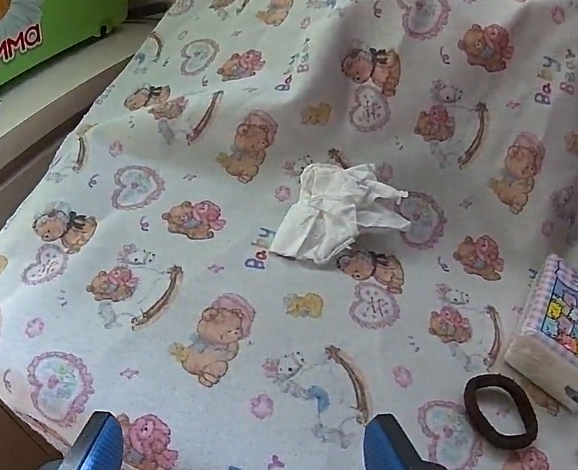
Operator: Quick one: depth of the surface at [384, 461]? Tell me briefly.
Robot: 9.4 cm from the camera.
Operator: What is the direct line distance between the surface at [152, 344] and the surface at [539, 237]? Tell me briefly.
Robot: That's roughly 23.0 cm.
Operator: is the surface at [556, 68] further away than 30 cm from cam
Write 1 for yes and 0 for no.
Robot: 0
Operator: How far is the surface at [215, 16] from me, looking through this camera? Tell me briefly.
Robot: 31.4 cm.
